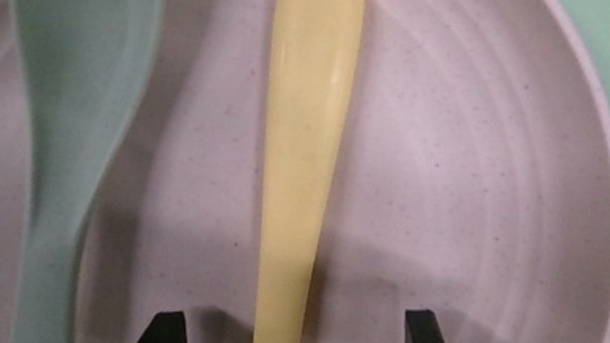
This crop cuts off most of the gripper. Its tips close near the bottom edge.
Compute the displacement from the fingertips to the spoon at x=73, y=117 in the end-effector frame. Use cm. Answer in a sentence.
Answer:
Go 5.4 centimeters left, 6.1 centimeters up and 0.7 centimeters back.
